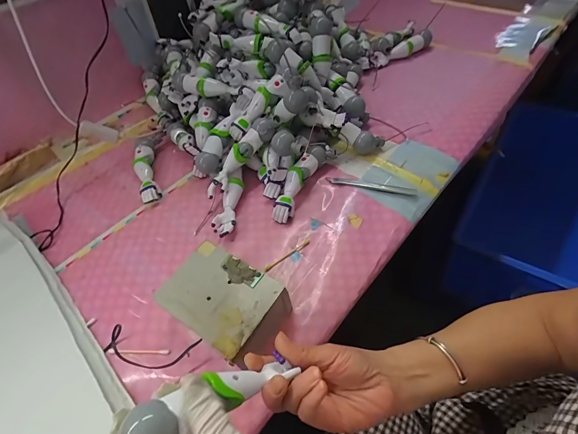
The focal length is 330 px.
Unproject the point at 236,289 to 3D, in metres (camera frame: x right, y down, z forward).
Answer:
(-0.057, 0.080, 0.362)

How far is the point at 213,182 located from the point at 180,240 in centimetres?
9.8

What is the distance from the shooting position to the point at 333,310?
15.60 inches

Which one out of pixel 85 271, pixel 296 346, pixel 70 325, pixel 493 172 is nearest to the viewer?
pixel 296 346

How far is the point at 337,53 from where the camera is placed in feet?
2.25

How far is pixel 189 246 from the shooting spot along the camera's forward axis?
47.0 cm

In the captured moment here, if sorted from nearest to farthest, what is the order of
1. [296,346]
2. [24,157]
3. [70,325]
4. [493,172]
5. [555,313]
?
[296,346] → [555,313] → [70,325] → [24,157] → [493,172]

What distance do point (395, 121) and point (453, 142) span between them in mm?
104

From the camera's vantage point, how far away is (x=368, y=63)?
2.296ft

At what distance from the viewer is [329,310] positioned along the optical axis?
1.299 feet

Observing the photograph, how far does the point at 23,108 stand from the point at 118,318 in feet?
1.39

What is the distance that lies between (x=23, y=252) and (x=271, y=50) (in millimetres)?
480

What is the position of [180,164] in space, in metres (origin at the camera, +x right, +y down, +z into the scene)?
(-0.192, -0.093, 0.584)

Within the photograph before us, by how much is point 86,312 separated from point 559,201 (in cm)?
136.0

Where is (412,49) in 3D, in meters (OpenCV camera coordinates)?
(0.265, -0.360, 0.707)

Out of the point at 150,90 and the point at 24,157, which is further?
the point at 150,90

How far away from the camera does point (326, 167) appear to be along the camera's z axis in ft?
1.73

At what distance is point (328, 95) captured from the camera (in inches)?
22.25

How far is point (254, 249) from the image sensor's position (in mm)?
461

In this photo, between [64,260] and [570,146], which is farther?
[570,146]

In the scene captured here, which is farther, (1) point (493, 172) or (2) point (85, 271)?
(1) point (493, 172)

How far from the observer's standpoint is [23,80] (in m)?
0.55

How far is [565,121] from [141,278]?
1.17 m
